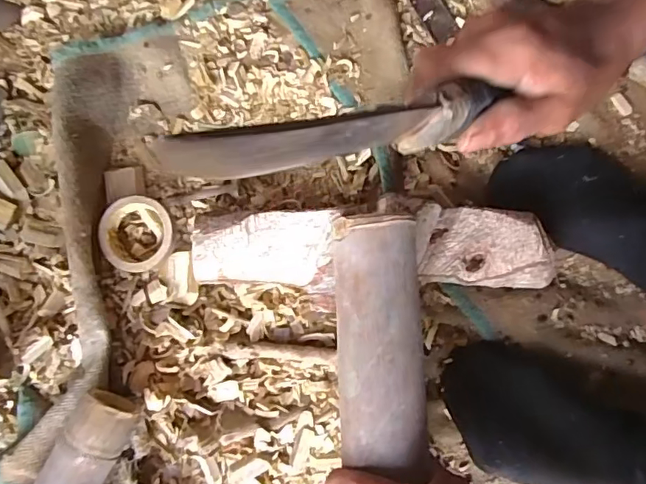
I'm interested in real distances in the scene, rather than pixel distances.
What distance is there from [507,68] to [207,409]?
1.287ft

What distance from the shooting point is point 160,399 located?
0.48m

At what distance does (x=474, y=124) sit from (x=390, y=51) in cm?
31.4

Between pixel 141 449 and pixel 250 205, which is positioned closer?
pixel 141 449

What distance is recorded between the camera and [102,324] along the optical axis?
0.49 m

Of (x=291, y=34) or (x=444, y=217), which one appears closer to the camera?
(x=444, y=217)

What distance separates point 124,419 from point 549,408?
14.81 inches

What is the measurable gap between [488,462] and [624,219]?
10.06 inches

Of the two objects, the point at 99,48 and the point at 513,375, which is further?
the point at 99,48

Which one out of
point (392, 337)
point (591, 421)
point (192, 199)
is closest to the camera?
point (392, 337)

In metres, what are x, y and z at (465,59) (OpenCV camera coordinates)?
(0.076, -0.097, 0.277)

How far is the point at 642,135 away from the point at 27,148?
2.131ft

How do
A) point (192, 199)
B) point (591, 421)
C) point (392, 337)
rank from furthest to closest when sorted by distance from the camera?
1. point (192, 199)
2. point (591, 421)
3. point (392, 337)

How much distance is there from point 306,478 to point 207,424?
0.11 m

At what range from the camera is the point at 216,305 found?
1.706ft

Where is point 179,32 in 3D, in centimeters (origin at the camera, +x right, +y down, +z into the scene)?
(-16.0, -23.3, 58.1)

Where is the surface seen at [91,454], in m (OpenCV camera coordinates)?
(-0.194, 0.178, 0.438)

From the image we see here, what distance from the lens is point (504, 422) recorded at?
0.48 m

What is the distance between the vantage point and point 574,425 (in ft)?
1.50

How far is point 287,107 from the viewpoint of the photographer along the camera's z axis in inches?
22.30

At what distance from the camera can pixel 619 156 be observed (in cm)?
55.1

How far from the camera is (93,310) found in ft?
1.60

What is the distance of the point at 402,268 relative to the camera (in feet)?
1.39
